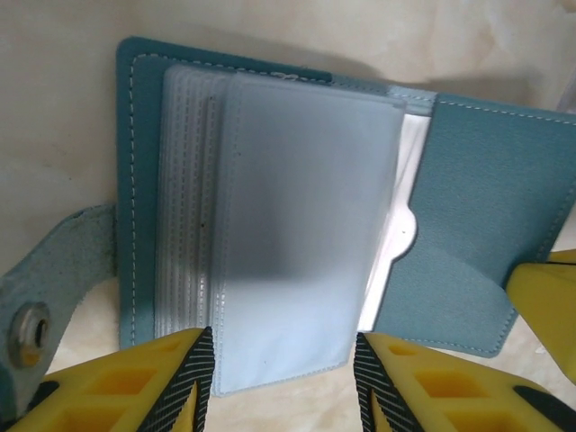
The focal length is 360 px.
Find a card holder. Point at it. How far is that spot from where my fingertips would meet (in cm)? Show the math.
Where the fingertips would meet: at (285, 348), depth ≈ 9.4 cm
Card holder: at (279, 166), depth ≈ 9.5 cm
Forward = object depth − fingertip depth = 9.5 − 9.4 = 0.1 cm
Right of the fingertips ≈ -0.2 cm
Down from the fingertips ≈ -4.8 cm
Distance = √(forward² + right² + down²) = √(0.1² + (-0.2)² + (-4.8)²) = 4.8 cm
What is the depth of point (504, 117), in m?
0.120
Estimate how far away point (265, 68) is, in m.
0.097
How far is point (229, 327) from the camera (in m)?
0.105
